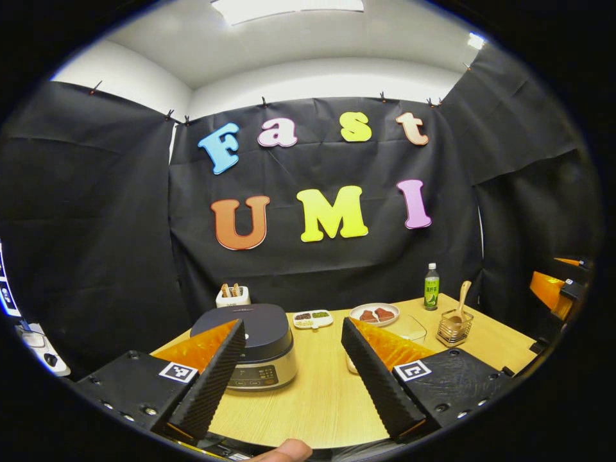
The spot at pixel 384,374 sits 6.8 centimeters from the camera.
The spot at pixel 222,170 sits 98.6 centimeters from the camera.
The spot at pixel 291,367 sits 30.2 centimeters from the camera.
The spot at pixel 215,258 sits 92.0 centimeters from the camera.
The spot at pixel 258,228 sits 95.5 centimeters from the camera.
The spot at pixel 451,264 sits 83.8 centimeters from the camera.
